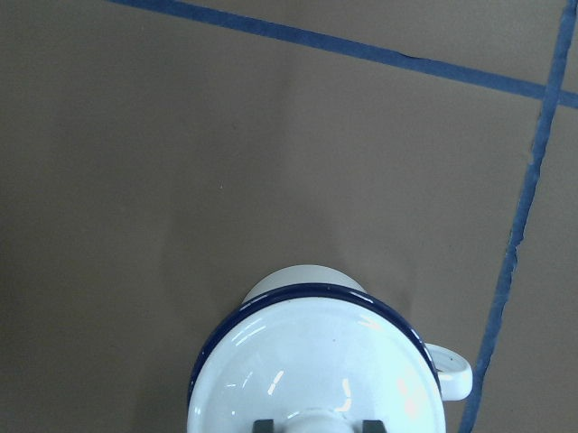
How far away from the viewer does the white domed lid at x=317, y=361 sit?
0.158m

How far away from the viewer does the spot at pixel x=551, y=160 sit?
0.273m

How far away from the viewer does the spot at pixel x=421, y=372 sit?
0.168m

How far away from the viewer does the spot at pixel x=507, y=366 sit?
0.280m

How far away from the viewer does the spot at pixel x=48, y=234 sit?
0.279m

How far away from the viewer does the spot at pixel x=245, y=334 sit?
0.168m

Find the distance between the spot at pixel x=182, y=157 and the camera.
0.276m

